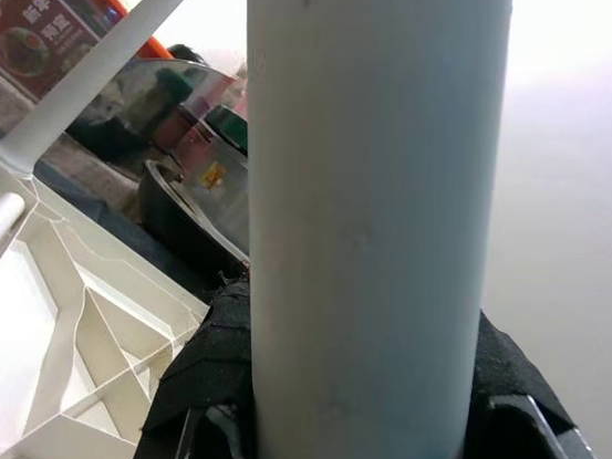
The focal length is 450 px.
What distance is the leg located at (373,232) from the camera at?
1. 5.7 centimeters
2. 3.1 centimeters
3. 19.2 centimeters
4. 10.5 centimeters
1.
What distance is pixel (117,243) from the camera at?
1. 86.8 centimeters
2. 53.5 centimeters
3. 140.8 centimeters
2.
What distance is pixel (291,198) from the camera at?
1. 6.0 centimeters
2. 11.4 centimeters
1.
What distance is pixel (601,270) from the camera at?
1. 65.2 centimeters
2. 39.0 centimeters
1.
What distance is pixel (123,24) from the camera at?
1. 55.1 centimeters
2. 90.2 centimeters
1.
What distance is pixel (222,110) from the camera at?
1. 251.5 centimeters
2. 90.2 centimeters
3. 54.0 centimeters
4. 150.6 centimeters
2.
